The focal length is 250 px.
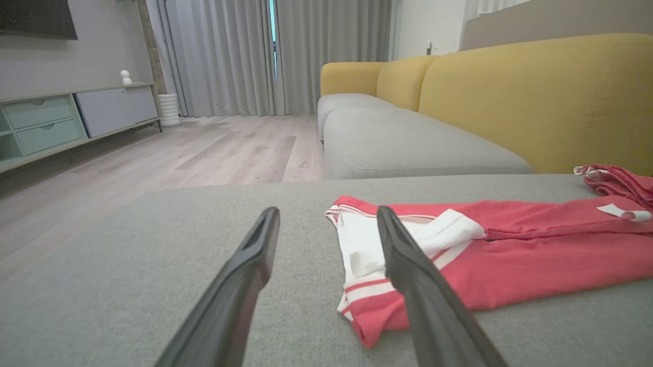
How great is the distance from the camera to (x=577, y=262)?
0.733ft

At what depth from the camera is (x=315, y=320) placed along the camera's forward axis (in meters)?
0.202

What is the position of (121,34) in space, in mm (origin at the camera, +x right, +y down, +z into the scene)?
(-2078, -1624, 2413)

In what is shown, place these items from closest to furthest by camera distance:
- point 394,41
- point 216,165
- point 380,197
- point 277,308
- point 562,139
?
point 277,308, point 380,197, point 562,139, point 216,165, point 394,41

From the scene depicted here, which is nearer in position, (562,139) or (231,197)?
(231,197)

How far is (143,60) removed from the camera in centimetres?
272.2

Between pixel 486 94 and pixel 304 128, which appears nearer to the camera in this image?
pixel 486 94

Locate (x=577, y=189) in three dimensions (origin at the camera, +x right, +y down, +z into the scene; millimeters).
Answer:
(432, -7, 410)

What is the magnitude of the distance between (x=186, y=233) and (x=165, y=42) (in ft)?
13.065

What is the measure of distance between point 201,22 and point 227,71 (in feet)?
2.071

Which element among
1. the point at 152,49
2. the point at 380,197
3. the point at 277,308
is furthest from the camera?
the point at 152,49

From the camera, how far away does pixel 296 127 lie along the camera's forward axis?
274.9 cm

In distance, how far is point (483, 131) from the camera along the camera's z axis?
3.114 ft

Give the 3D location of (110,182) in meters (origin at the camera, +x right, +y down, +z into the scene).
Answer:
(-1.255, -0.065, 1.408)

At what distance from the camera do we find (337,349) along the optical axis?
0.182m

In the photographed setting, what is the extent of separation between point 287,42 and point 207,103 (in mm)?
1404

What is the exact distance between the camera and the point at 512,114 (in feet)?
2.630

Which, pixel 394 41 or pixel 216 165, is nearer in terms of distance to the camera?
pixel 216 165

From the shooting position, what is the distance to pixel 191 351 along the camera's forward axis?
0.169 ft

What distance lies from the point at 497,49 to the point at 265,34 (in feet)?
10.016

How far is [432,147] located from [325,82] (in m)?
2.263

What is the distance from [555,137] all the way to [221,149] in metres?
2.008

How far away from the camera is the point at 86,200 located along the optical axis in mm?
1216
